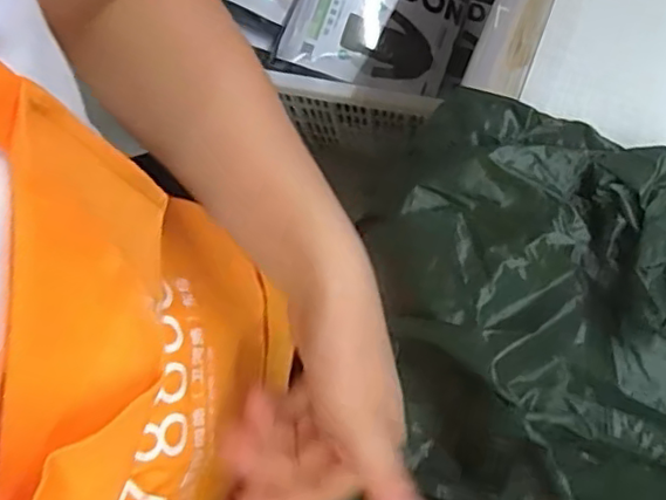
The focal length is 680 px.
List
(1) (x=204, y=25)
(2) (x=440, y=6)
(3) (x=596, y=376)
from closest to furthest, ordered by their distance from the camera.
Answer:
1. (1) (x=204, y=25)
2. (3) (x=596, y=376)
3. (2) (x=440, y=6)

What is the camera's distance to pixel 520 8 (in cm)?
56.3

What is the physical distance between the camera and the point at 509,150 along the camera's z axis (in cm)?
49.5

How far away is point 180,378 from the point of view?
0.38 m

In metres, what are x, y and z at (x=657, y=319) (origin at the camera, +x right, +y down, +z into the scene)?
(0.215, 0.047, 0.431)

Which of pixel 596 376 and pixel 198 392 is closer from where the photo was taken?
pixel 198 392

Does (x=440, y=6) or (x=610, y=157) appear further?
(x=440, y=6)

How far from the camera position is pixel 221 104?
1.152 feet

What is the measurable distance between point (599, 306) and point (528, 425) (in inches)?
4.65

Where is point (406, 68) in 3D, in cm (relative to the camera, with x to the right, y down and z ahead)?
(12.2, -29.7, 108.2)

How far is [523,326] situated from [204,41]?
0.26 m

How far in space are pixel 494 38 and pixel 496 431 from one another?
1.078 feet

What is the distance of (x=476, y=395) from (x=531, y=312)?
0.07 meters

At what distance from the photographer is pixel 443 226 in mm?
497

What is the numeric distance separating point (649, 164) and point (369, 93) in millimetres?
618

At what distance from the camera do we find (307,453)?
35.8cm

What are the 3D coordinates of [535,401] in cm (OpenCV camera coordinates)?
(12.4, 9.1, 41.2)

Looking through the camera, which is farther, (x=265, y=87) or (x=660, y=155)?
(x=660, y=155)

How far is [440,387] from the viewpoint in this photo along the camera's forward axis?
43.2 centimetres

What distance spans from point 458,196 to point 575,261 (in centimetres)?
9.9

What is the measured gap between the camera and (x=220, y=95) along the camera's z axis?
0.35 meters

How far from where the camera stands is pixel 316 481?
350 millimetres

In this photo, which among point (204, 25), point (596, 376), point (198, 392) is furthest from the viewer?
point (596, 376)
